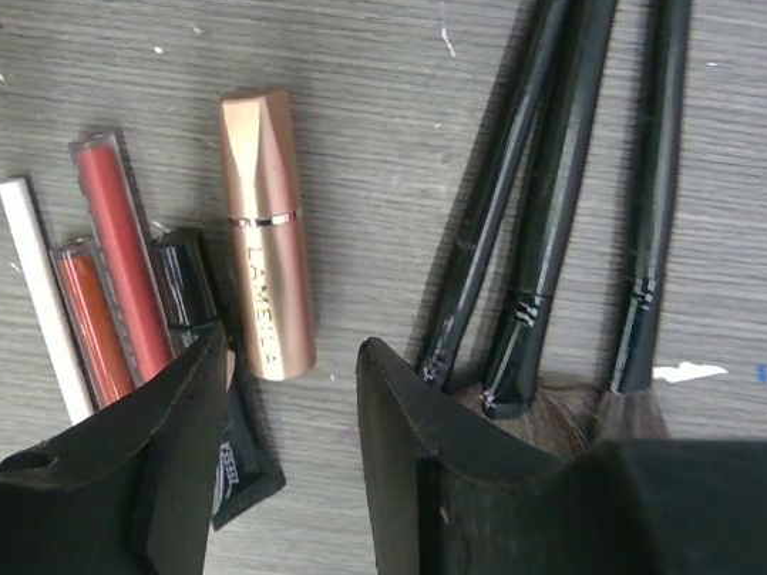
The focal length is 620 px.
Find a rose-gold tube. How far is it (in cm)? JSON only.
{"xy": [255, 114], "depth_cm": 15.4}
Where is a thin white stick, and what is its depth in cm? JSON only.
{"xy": [16, 190], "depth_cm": 17.5}
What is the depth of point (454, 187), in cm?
17.8
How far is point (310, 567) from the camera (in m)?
0.229
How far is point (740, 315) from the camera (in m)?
0.191
